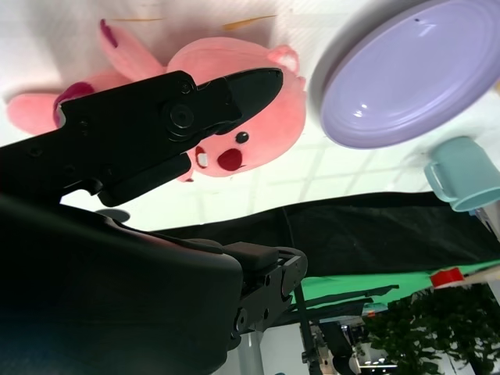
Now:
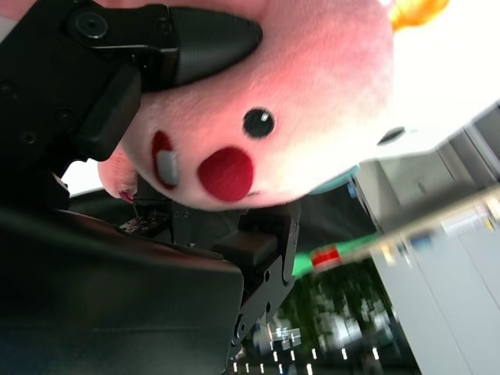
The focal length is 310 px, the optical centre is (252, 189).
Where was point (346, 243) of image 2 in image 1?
[471, 266]
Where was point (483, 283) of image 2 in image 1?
out of view
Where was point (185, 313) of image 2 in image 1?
on the gripper
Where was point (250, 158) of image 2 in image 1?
moved
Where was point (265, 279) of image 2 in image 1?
on the gripper
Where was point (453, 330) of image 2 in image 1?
out of view
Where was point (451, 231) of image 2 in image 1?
out of view
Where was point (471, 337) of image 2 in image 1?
out of view
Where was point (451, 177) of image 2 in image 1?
out of view
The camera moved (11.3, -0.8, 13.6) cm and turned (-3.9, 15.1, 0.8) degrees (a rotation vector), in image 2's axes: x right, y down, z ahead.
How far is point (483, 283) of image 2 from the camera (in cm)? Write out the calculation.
In image 1: out of view, so can't triangulate
Depth ≈ 177.8 cm
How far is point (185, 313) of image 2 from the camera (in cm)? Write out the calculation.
In image 1: it moves with the camera, so can't triangulate
Depth ≈ 7.0 cm
